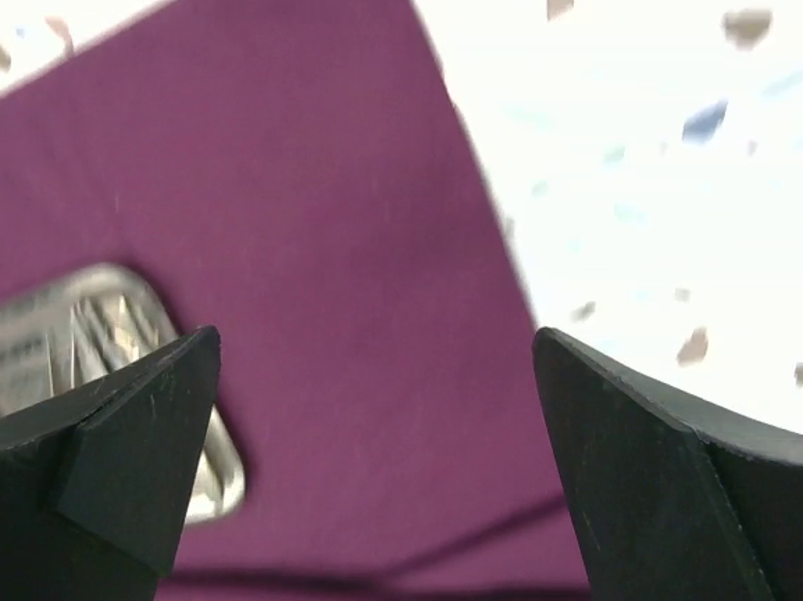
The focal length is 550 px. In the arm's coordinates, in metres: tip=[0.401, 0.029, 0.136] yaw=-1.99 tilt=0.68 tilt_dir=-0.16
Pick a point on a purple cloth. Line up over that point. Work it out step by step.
Purple cloth: pixel (256, 149)
Going straight down, the gripper lands at: (427, 260)
Gap right in the picture ≈ -0.084 m
Gap up in the picture ≈ 0.053 m
Picture right, in the arm's axes = (cos(yaw), sin(yaw)) = (cos(-1.99), sin(-1.99)) = (-0.407, -0.913)
Picture up, in the arm's axes = (-sin(yaw), cos(yaw)) = (0.913, -0.407)
Move = gap right × picture right + gap up × picture up = -0.084 × (-0.407, -0.913) + 0.053 × (0.913, -0.407) = (0.083, 0.055) m
Goal = tip + move = (0.401, 0.029) + (0.083, 0.055) = (0.484, 0.084) m
Length of the move = √(0.083² + 0.055²) = 0.100 m
Lined up before the move (within 0.02 m)? 0.100 ≥ 0.02, so no
